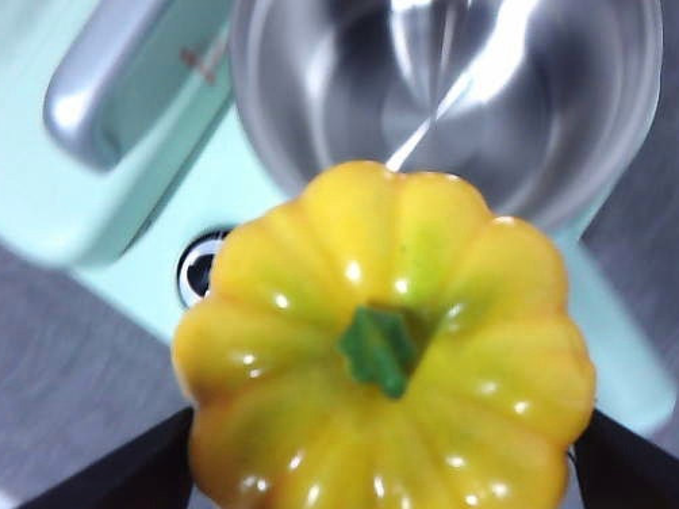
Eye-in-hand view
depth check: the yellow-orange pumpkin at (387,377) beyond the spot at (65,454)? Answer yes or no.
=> No.
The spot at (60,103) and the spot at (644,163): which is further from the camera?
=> The spot at (644,163).
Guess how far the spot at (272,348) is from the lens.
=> 3.8 inches.
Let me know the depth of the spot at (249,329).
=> 3.9 inches.
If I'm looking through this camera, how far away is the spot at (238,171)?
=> 12.5 inches.
